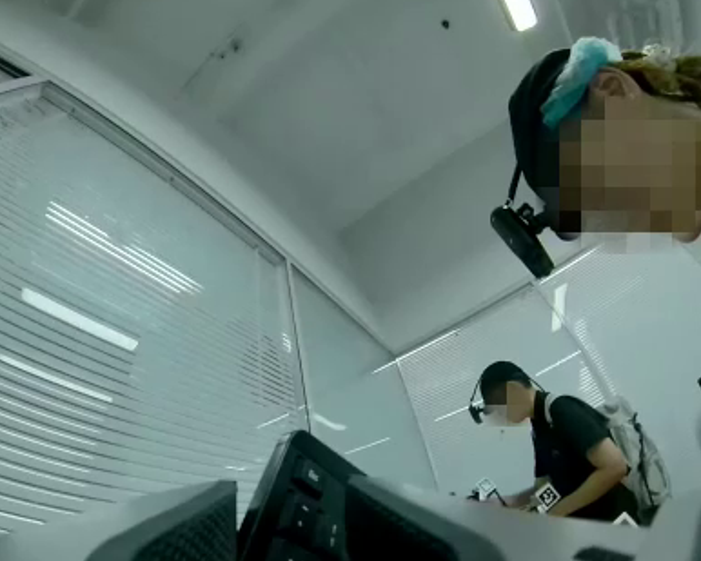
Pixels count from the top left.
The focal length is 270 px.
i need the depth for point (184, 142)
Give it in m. 1.095 meters
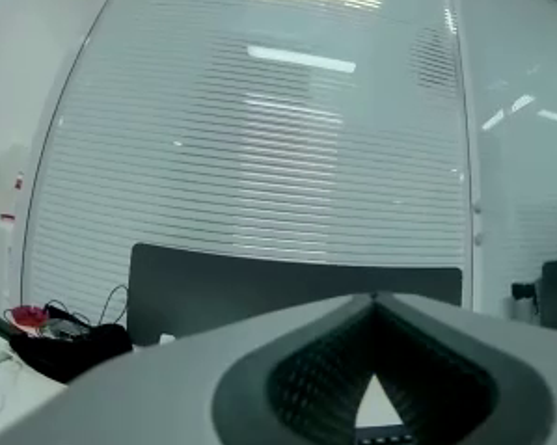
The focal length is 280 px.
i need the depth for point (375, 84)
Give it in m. 0.721 meters
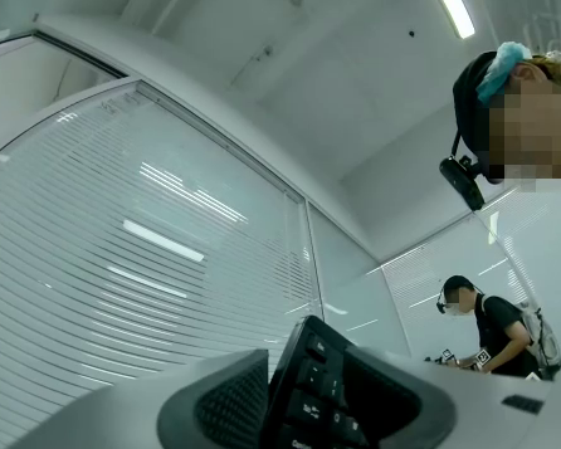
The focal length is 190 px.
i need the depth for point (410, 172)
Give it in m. 2.011 meters
